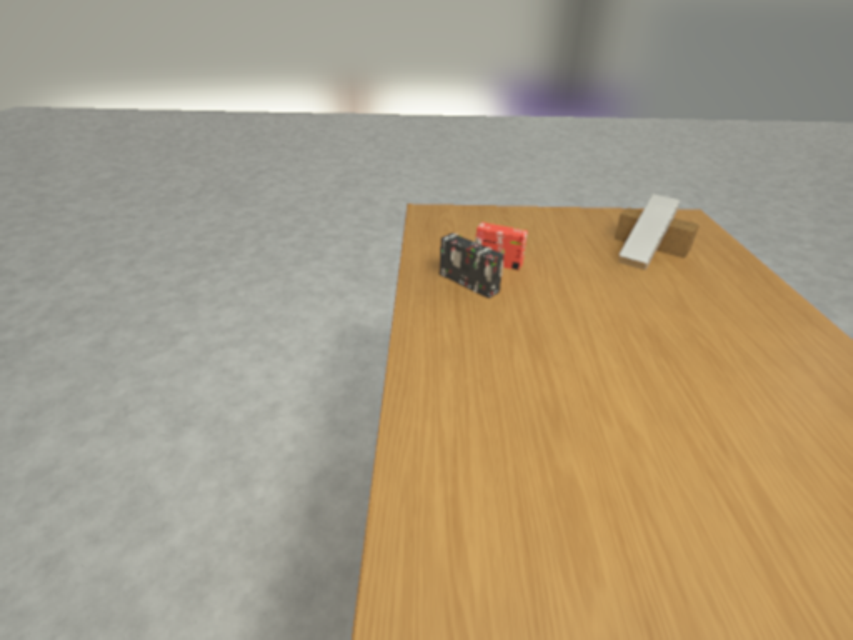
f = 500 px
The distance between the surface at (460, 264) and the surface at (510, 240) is 9.5cm.
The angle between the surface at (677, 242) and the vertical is 0 degrees.
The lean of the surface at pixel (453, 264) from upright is 0 degrees.
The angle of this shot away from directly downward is 56 degrees.
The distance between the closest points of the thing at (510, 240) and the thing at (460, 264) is 4.7cm.
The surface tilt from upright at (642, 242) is 60 degrees.
